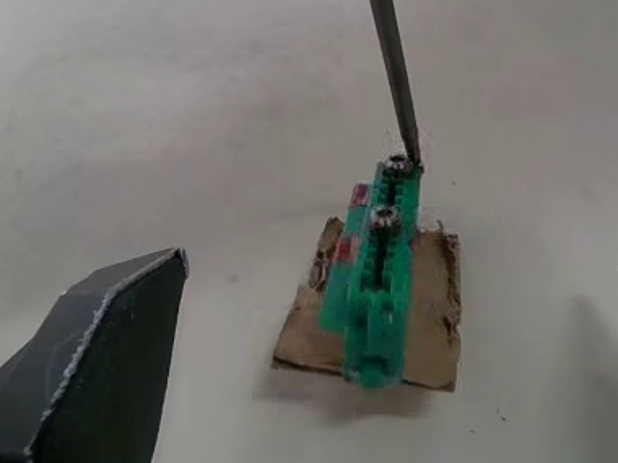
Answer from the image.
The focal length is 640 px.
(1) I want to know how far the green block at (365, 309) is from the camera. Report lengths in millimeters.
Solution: Approx. 95 mm
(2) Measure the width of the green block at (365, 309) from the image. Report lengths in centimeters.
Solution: Approx. 1.3 cm
